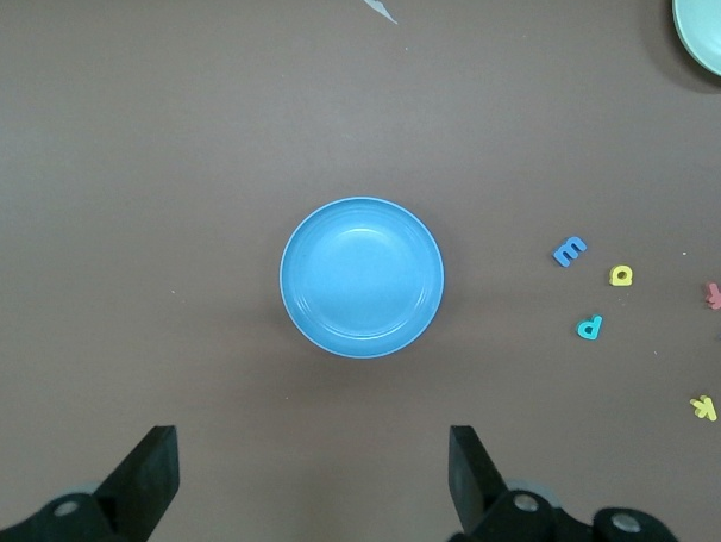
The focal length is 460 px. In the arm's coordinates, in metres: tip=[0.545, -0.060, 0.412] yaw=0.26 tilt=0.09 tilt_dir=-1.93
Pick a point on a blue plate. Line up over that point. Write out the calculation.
Blue plate: pixel (362, 276)
Going straight down, the gripper lands at: (353, 258)
Error right in the image ≈ 0.011 m
Error up in the image ≈ -0.024 m
Image right, in the arm's axes = (cos(yaw), sin(yaw)) = (cos(0.26), sin(0.26)) = (0.966, 0.257)
Image up, in the arm's axes = (-sin(yaw), cos(yaw)) = (-0.257, 0.966)
Move = error right × image right + error up × image up = 0.011 × (0.966, 0.257) + (-0.024) × (-0.257, 0.966) = (0.017, -0.020) m
Goal = tip + move = (0.545, -0.060) + (0.017, -0.020) = (0.562, -0.080) m
Length of the move = √(0.017² + (-0.020)²) = 0.026 m
Lined up already (within 0.02 m)? 0.026 ≥ 0.02, so no
